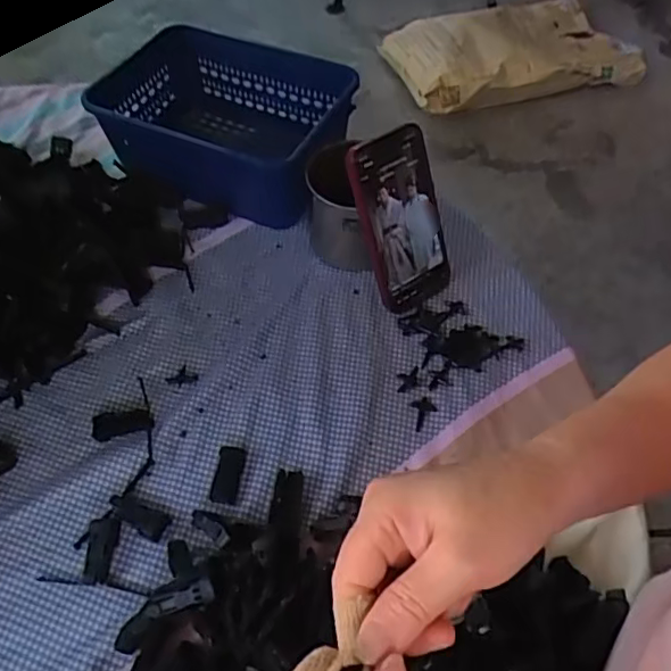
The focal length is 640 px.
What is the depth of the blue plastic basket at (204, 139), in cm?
68.6
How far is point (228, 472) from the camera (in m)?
0.51
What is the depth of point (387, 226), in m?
0.57
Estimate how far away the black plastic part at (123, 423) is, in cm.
53.8
